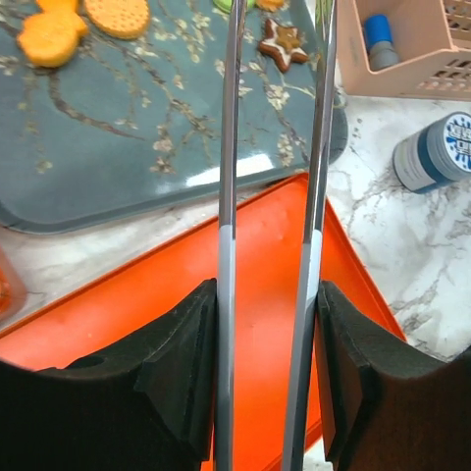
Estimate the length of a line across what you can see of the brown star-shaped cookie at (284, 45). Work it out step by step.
Actual size ≈ 4.8 cm
Opposite edges: (265, 27), (302, 62)
Size in pixels = √((302 − 265)² + (62 − 27)²) = 51 px
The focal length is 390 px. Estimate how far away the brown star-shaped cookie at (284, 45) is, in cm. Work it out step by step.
Distance = focal length × actual size / size in pixels = 390 × 4.8 / 51 = 36.7 cm
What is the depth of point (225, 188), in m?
0.133
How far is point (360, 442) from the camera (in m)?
0.065
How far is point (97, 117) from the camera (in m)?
0.293
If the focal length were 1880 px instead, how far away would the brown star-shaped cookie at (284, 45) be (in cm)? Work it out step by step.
Distance = focal length × actual size / size in pixels = 1880 × 4.8 / 51 = 176.9 cm
